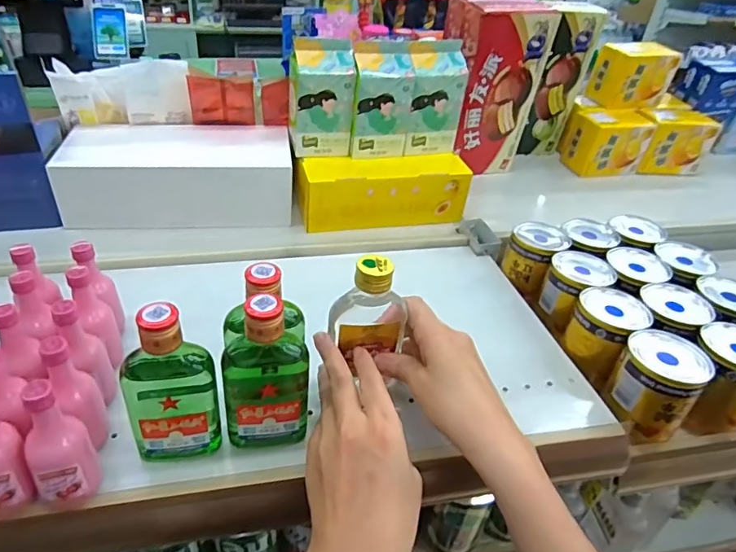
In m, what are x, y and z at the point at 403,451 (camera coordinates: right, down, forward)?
(0.022, 0.113, 0.331)

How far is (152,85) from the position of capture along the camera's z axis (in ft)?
2.059

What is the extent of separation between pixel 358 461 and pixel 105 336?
25.1cm

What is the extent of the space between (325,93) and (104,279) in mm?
336

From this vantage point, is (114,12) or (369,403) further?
(114,12)

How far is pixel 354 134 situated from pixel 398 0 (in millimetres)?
2004

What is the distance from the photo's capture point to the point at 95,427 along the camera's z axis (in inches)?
14.37

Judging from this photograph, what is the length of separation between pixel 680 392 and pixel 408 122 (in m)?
0.419

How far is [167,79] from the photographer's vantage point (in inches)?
24.64

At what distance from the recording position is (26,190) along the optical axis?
0.566 meters

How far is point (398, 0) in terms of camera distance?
2319 mm

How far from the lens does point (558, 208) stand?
0.945m

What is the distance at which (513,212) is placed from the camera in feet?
3.146

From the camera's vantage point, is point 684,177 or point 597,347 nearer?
point 597,347

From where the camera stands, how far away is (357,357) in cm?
40.8

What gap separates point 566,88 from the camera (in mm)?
826

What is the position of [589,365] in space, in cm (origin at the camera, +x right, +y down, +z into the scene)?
(21.2, 8.6, 51.1)

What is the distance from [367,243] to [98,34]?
1922 mm

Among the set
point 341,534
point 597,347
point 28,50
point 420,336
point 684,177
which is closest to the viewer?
point 341,534

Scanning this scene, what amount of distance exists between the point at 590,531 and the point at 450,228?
0.421 meters

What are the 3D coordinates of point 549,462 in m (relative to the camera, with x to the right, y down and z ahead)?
(0.157, 0.163, 0.461)

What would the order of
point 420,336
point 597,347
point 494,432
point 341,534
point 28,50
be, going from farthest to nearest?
point 28,50, point 597,347, point 420,336, point 494,432, point 341,534

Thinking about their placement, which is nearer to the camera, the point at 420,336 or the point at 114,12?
the point at 420,336
